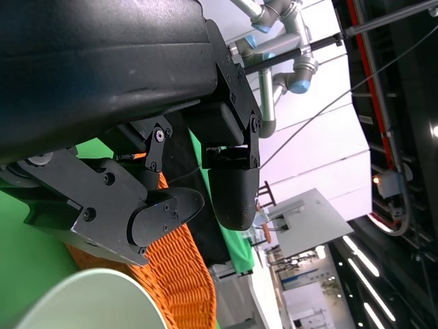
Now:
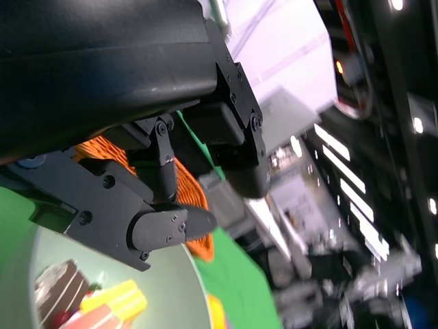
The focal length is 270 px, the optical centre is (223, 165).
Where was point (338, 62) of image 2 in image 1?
[375, 175]
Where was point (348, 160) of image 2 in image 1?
[377, 276]
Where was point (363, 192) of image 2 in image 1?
[392, 321]
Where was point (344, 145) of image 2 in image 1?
[373, 260]
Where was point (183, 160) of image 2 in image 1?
[201, 242]
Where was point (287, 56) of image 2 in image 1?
[325, 159]
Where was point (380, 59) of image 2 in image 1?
[420, 180]
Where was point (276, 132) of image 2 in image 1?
[303, 233]
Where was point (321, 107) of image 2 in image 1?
[354, 216]
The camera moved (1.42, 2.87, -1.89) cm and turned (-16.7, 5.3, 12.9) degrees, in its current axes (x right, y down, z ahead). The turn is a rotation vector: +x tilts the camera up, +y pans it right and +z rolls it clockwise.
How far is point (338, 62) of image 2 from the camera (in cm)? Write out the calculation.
In image 1: (375, 175)
Lens distortion: small
Corrected for the turn = (375, 175) rotated by (16.7, -5.3, -12.9) degrees = (340, 65)
Parallax in y = 65 - 62 = 3 px, too small to triangulate
Depth: about 410.0 cm
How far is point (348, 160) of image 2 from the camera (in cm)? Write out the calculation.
In image 1: (377, 276)
Lens distortion: small
Corrected for the turn = (377, 276) rotated by (16.7, -5.3, -12.9) degrees = (349, 159)
Parallax in x = 349 - 348 = 1 px, too small to triangulate
Depth: about 539.8 cm
